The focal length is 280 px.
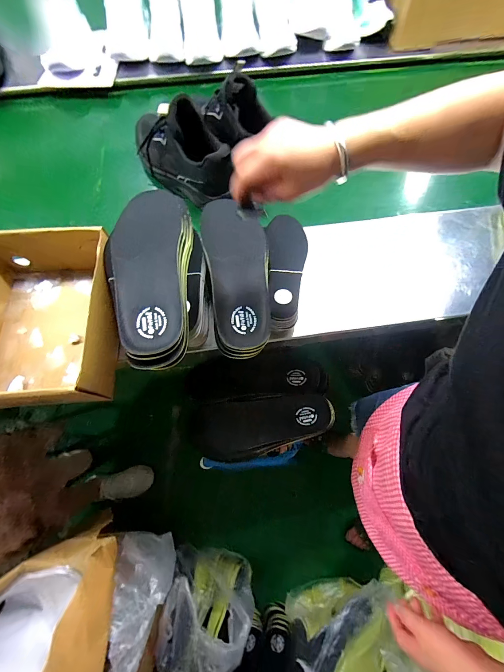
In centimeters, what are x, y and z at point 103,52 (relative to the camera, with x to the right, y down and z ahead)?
(-41.7, -79.7, 78.8)

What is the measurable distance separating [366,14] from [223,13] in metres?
0.441

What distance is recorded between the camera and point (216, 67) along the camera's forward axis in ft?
2.582

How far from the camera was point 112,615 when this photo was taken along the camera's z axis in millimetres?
555

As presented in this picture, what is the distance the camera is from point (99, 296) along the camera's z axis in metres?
0.425

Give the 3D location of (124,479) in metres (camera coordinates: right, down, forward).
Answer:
(-0.447, 0.505, 0.987)

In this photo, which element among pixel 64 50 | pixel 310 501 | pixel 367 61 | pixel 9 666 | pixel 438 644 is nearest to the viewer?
pixel 438 644

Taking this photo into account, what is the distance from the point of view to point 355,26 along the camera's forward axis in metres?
0.886

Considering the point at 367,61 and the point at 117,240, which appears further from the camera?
the point at 367,61

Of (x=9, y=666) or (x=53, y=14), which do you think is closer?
(x=9, y=666)

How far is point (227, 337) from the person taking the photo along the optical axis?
37.6 cm

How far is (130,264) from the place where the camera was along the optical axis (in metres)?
0.377

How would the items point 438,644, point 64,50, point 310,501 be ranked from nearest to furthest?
point 438,644
point 64,50
point 310,501

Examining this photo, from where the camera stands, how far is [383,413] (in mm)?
497

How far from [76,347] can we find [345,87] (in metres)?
1.085

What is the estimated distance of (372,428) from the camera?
516 mm

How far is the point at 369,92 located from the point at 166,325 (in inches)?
43.22

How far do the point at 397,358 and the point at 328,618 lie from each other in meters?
0.816

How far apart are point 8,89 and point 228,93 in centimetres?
67.0

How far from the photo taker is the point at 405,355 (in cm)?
102.0

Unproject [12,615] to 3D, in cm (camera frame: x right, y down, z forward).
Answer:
(-53.9, 62.8, 63.1)

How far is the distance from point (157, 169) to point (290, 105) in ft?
2.014

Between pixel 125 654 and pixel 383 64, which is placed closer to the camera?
pixel 125 654
